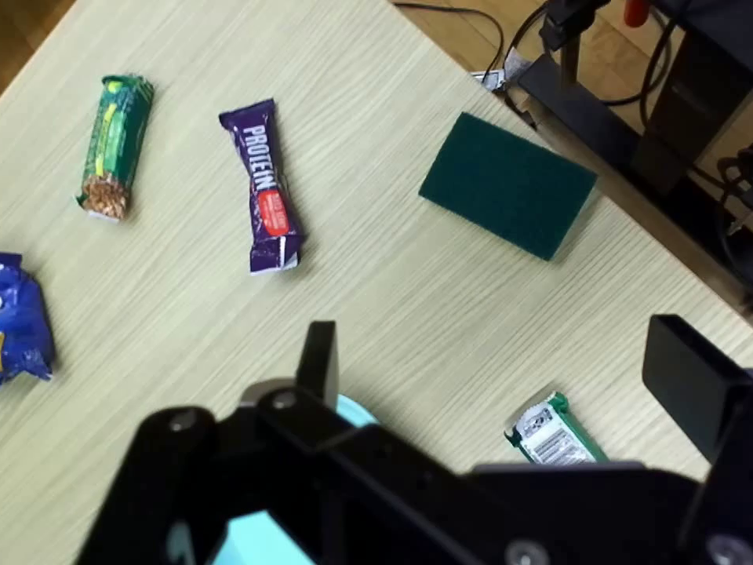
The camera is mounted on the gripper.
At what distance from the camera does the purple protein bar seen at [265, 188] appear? ~453 mm.
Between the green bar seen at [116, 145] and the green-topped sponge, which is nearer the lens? The green-topped sponge.
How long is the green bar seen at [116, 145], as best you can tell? ~130 mm.
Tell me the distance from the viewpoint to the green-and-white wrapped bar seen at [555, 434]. ~381 mm.
